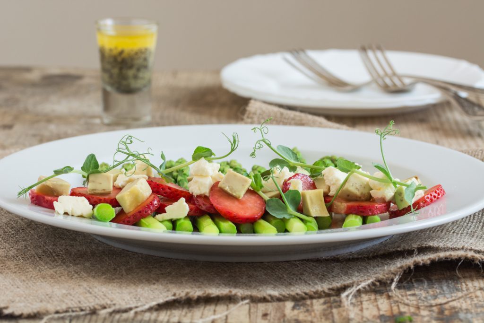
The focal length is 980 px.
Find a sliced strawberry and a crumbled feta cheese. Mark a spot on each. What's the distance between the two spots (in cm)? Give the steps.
Sliced strawberry: pixel (359, 207), depth ≈ 51.3 cm
Crumbled feta cheese: pixel (73, 206), depth ≈ 50.5 cm
Offset in the image plane ≈ 14.8 cm
Depth offset = 51.3 - 50.5 = 0.8 cm
Total distance = sqrt(offset in the image plane^2 + depth offset^2) = sqrt(14.8^2 + 0.8^2) = 14.8 cm
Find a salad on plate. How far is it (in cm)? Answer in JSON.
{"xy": [233, 190], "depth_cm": 50.8}
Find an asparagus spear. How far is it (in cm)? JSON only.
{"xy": [150, 223], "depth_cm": 50.3}
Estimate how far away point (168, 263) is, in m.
0.51
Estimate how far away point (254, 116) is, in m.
0.76
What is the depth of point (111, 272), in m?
0.50
